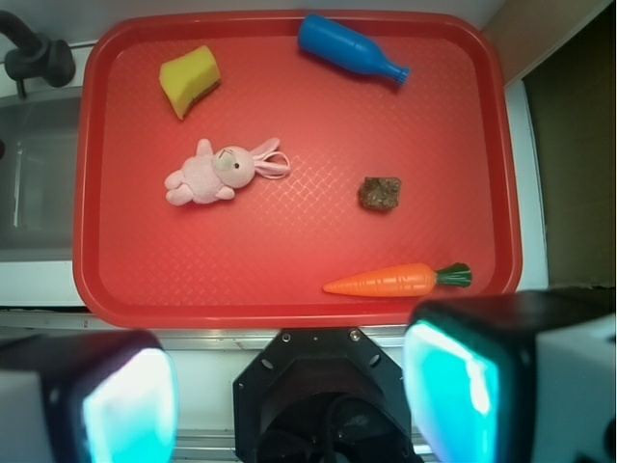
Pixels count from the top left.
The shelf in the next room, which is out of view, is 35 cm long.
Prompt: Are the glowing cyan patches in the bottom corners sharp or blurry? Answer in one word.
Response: Blurry

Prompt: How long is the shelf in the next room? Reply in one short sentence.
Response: The shelf in the next room is 35 cm long.

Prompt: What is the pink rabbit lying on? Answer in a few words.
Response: A red tray

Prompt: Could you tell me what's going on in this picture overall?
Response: The view looks down on a red tray holding a few scattered items: a pink plush rabbit, a blue bottle, a toy-like carrot, a yellow piece and a small brown lump. Part of a grey sink with a dark tap shows on the left. Black gripper parts with glowing cyan areas fill the bottom of the view.

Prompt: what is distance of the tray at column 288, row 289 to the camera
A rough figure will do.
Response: approx. 11 inches

